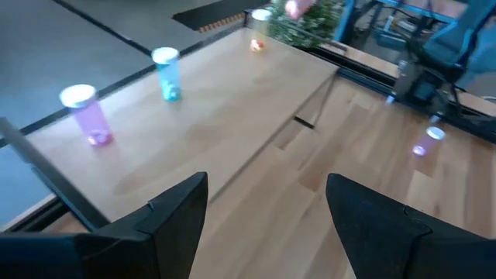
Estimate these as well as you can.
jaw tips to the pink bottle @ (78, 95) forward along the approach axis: 0.126 m
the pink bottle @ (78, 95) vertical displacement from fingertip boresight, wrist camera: 0.018 m up
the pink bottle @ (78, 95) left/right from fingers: 0.163 m left
